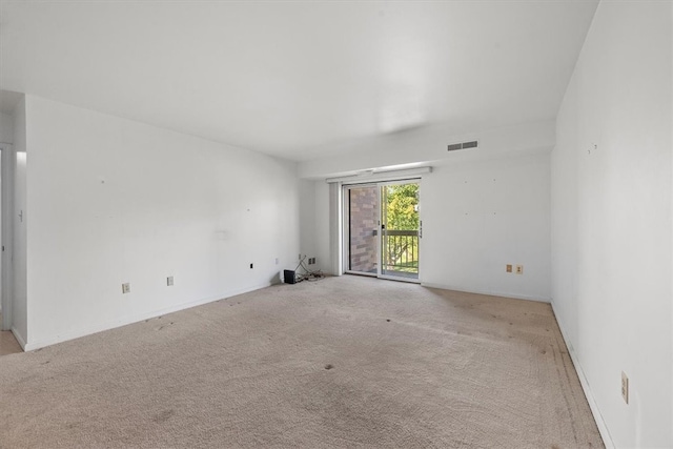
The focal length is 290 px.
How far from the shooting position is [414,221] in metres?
5.25

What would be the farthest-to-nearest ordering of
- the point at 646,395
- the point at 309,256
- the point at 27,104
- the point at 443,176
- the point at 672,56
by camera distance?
the point at 309,256
the point at 443,176
the point at 27,104
the point at 646,395
the point at 672,56

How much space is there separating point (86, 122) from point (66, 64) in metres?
1.03

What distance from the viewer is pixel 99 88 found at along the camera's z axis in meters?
2.58

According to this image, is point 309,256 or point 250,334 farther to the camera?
point 309,256

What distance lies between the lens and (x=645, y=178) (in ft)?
3.57

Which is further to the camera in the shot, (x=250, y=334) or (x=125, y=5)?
(x=250, y=334)

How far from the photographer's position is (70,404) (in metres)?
1.86

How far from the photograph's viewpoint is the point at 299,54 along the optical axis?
2.07 metres

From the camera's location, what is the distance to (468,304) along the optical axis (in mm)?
3902

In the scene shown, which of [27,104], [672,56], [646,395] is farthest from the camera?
[27,104]

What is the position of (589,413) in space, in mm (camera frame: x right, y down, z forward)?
(1483, 1110, 1706)

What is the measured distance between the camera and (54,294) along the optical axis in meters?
2.80

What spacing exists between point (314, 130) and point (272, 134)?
591 mm

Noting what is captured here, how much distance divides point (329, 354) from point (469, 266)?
2.99 m

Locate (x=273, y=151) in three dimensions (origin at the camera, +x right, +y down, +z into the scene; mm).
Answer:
(-1069, -1240, 4973)

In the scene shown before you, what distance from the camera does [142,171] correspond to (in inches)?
137

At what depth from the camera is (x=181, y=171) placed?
3.86 m

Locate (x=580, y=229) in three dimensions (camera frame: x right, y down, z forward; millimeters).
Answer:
(1744, 38, 2076)

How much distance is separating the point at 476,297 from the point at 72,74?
512cm

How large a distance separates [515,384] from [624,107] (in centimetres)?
178

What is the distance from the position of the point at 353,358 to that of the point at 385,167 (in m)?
3.18

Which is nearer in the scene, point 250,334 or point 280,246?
point 250,334
